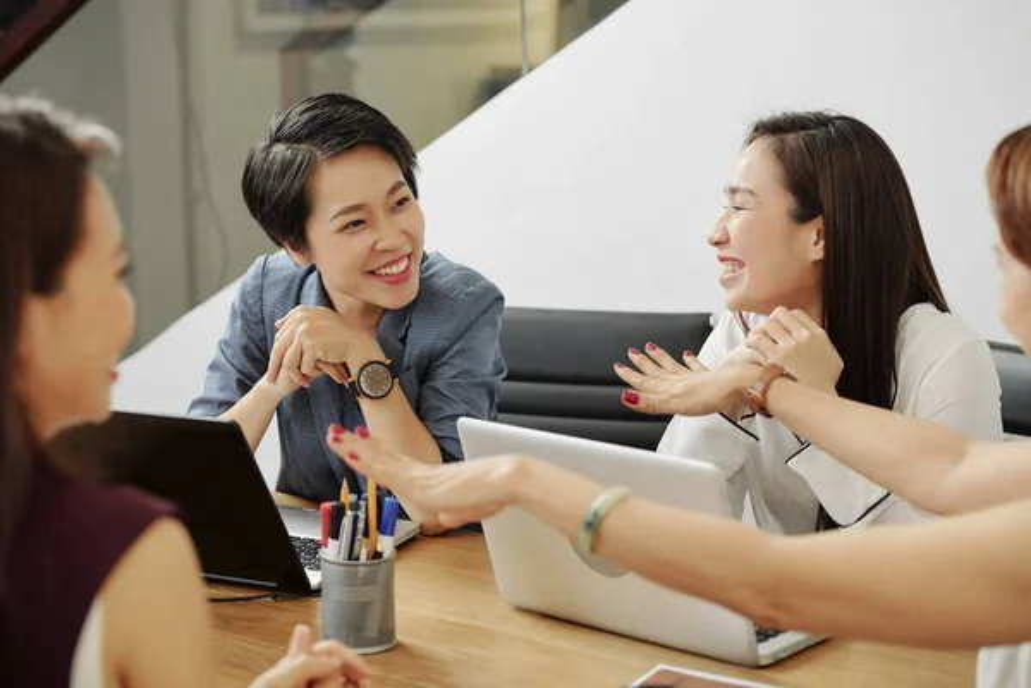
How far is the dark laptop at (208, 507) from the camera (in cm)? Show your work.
Edges: (93, 424), (316, 592)
Real size parallel to the image plane ≈ 27.8 cm
Size in the image = √((316 − 93)² + (592 − 424)²) = 279 px
Focal length ≈ 2340 px
Depth = focal length × real size ÷ size in the image = 2340 × 27.8 ÷ 279 = 233.2 cm
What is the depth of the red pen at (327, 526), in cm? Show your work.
Edges: (328, 501), (323, 551)
Real size parallel to the image plane ≈ 4.7 cm
Size in the image = √((328 − 323)² + (551 − 501)²) = 50 px
Depth = focal length × real size ÷ size in the image = 2340 × 4.7 ÷ 50 = 220.0 cm
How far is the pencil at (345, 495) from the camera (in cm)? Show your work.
Edges: (344, 477), (344, 512)
Real size parallel to the image plane ≈ 3.3 cm
Size in the image = 512 − 477 = 35 px
Depth = focal length × real size ÷ size in the image = 2340 × 3.3 ÷ 35 = 220.6 cm
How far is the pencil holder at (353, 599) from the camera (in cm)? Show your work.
Edges: (358, 561), (358, 653)
Real size parallel to the image plane ≈ 8.7 cm
Size in the image = 653 − 561 = 92 px
Depth = focal length × real size ÷ size in the image = 2340 × 8.7 ÷ 92 = 221.3 cm
